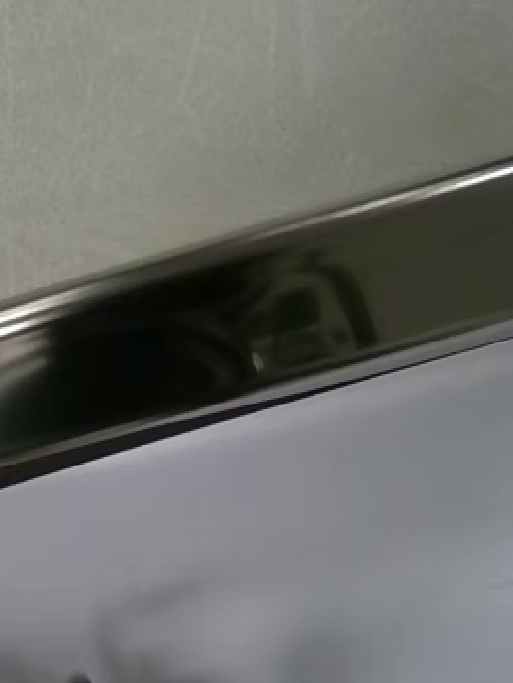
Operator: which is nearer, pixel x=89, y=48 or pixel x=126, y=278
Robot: pixel x=126, y=278
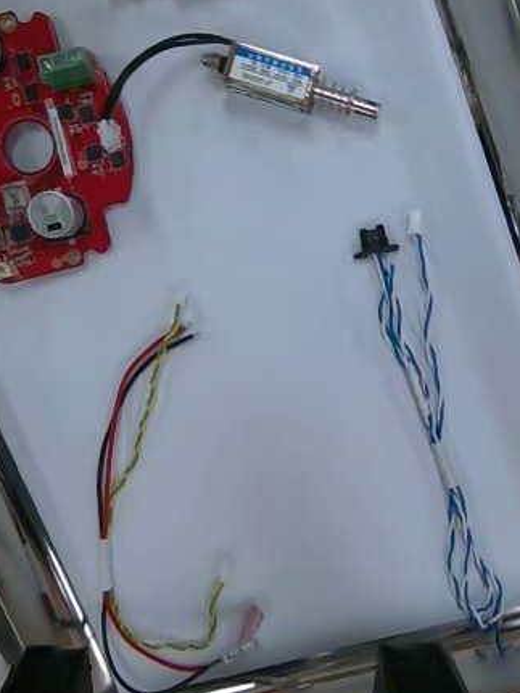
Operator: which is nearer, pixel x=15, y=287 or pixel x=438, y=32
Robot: pixel x=438, y=32
